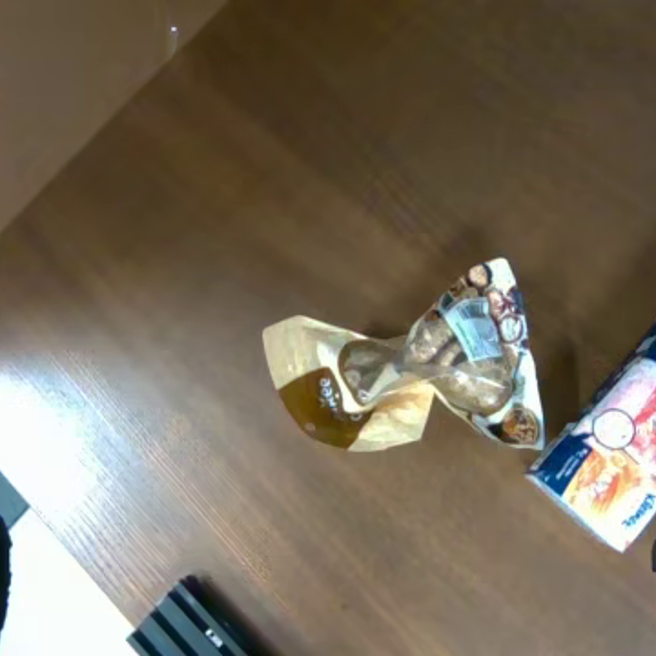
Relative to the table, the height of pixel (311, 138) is 0.0 centimeters.
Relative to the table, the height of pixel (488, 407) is 4.2 centimeters.
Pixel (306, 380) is 5.1 centimeters above the table.
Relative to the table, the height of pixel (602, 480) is 5.8 centimeters.
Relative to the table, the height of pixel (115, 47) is 5.6 centimeters.
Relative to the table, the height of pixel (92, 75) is 5.3 centimeters.
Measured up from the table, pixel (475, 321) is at 4.7 centimeters.
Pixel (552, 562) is 0.0 centimeters above the table.
